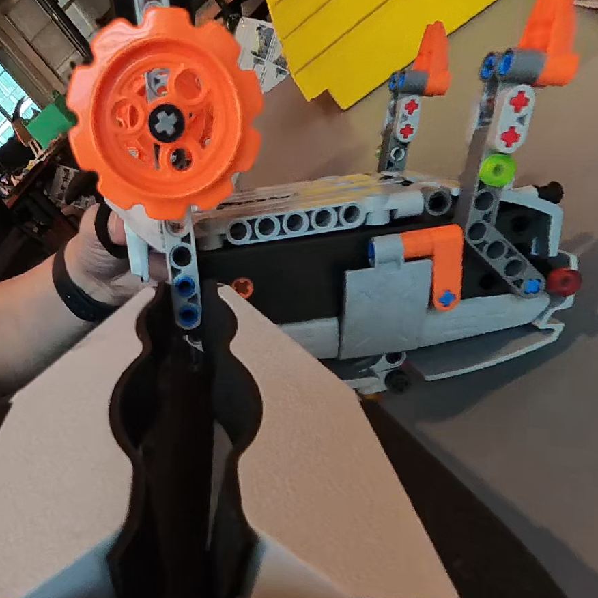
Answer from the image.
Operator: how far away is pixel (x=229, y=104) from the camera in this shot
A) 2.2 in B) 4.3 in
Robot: B
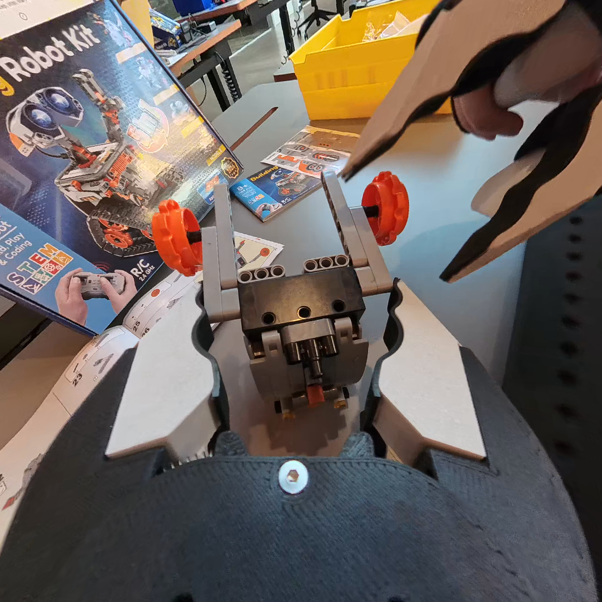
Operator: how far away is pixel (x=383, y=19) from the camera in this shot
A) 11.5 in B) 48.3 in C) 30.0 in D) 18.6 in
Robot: D
